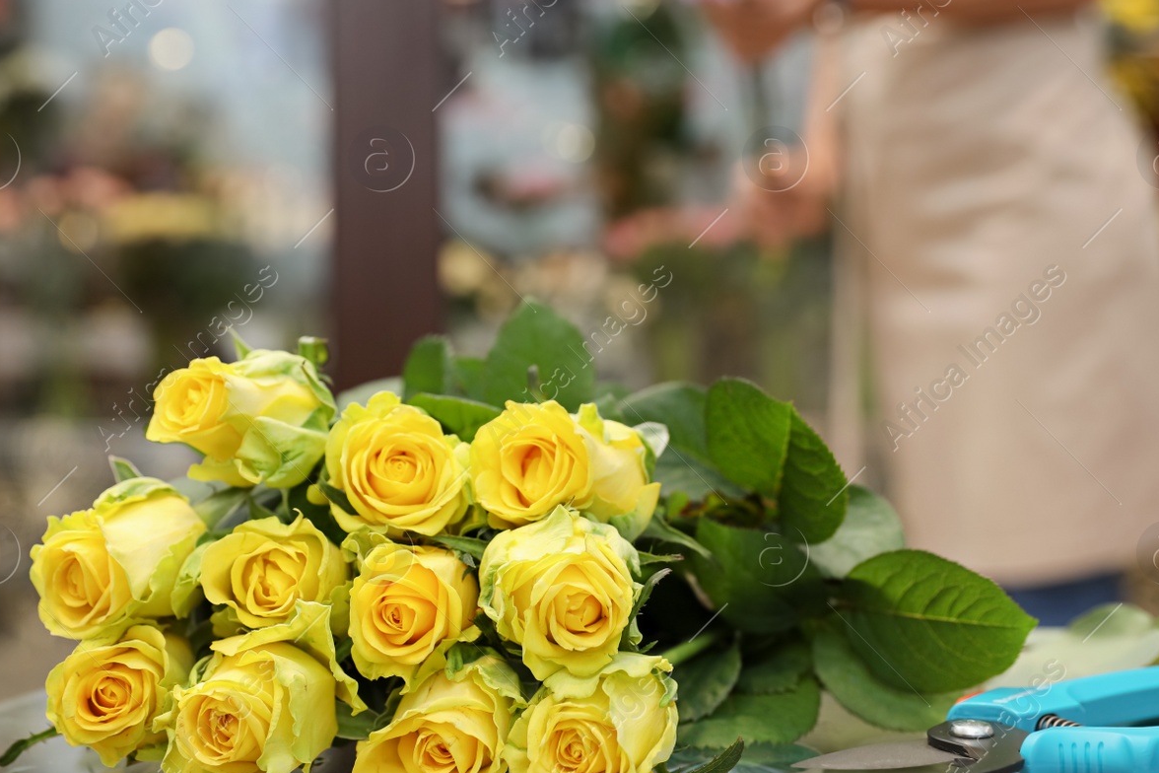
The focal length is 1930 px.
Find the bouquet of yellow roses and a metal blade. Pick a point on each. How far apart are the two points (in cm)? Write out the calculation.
Bouquet of yellow roses: pixel (491, 580), depth ≈ 59.0 cm
Metal blade: pixel (880, 757), depth ≈ 58.4 cm
Offset in the image plane ≈ 12.9 cm
Depth offset = 59.0 - 58.4 = 0.6 cm
Total distance = sqrt(offset in the image plane^2 + depth offset^2) = sqrt(12.9^2 + 0.6^2) = 12.9 cm
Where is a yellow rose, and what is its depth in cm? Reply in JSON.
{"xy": [257, 708], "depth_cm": 57.4}
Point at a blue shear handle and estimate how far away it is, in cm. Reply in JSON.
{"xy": [1126, 695], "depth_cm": 63.9}
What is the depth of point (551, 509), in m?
0.60
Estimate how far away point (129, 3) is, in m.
1.83
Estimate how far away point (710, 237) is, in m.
1.87
